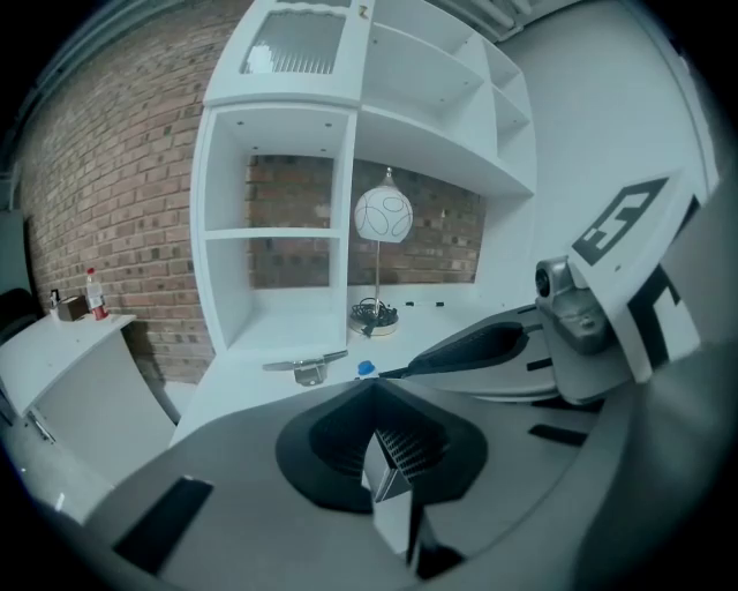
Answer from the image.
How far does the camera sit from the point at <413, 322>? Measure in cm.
53.7 centimeters
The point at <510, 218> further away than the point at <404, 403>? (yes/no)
yes
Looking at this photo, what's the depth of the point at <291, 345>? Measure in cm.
35.9 centimeters
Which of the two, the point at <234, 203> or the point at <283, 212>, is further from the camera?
the point at <283, 212>
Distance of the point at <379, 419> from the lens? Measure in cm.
9.6 centimeters
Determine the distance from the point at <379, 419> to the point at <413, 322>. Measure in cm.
45.9 centimeters
